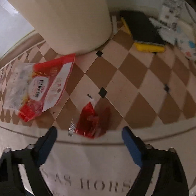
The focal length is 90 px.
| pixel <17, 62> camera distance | 22.2 cm. |
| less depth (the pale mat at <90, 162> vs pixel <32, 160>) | Pixel <32, 160>. |
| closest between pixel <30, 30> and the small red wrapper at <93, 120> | The small red wrapper at <93, 120>. |
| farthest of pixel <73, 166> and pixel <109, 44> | Pixel <109, 44>. |
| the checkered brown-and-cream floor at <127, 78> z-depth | 14.7 cm. |
